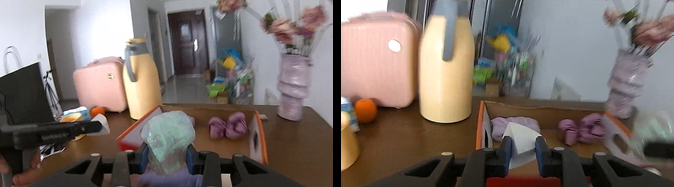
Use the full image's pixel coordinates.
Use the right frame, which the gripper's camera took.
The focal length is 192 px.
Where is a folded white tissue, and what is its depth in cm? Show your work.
Position in the image: (521, 139)
Opposite edges: (515, 168), (524, 126)
Apparent size = √((524 − 515)² + (168 − 126)²) = 43 px
Actual size ≈ 3.6 cm
Distance = focal length × actual size ÷ apparent size = 192 × 3.6 ÷ 43 = 16.1 cm
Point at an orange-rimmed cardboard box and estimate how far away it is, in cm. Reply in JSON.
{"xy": [480, 125], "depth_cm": 33.0}
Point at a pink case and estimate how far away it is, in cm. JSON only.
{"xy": [369, 60], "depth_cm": 35.1}
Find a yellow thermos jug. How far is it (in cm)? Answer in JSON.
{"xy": [446, 73], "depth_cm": 39.0}
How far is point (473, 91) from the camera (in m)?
2.590
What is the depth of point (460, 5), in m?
0.367
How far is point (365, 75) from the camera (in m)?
0.361
